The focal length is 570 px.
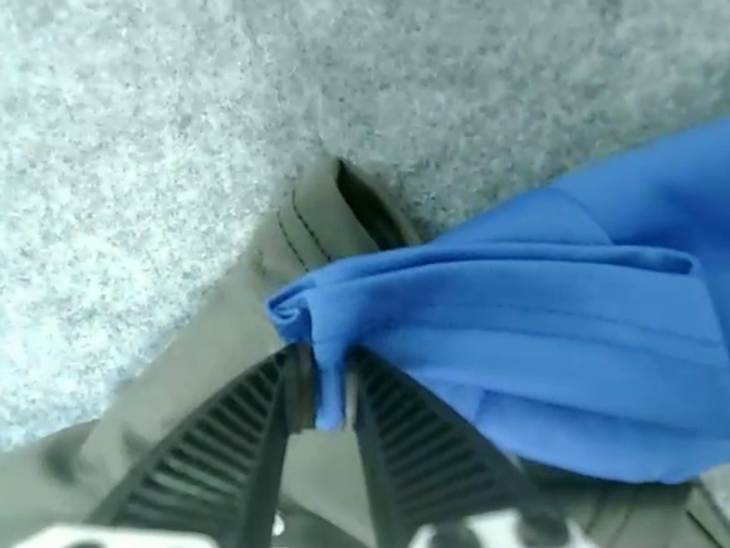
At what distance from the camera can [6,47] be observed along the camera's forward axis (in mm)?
139

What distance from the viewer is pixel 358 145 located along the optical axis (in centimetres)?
14.0

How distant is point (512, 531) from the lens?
0.246ft

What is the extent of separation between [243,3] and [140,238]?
0.217 feet

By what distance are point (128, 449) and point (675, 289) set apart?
13.7 cm

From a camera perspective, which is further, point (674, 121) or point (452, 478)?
point (674, 121)

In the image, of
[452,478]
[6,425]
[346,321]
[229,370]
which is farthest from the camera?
[6,425]

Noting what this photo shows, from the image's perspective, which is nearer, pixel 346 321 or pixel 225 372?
pixel 346 321

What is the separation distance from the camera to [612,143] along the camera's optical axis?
0.446ft

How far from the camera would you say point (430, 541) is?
7.3 cm

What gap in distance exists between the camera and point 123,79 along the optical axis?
0.140m

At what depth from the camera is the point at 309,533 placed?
0.147m

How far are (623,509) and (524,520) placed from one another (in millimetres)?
94

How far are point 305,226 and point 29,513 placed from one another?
0.108 metres

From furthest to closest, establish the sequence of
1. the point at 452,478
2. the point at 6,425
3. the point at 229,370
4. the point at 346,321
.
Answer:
the point at 6,425
the point at 229,370
the point at 346,321
the point at 452,478

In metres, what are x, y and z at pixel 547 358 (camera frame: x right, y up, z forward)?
(0.039, -0.018, 0.124)

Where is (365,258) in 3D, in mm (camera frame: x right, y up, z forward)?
(0, 3, 125)

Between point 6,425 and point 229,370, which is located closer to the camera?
point 229,370

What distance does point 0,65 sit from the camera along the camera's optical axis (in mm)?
141

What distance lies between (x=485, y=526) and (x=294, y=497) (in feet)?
0.287

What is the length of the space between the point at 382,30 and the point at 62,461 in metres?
0.142

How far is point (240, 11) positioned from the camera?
0.132 metres

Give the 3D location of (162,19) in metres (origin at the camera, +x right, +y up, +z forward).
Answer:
(-0.048, 0.061, 0.134)
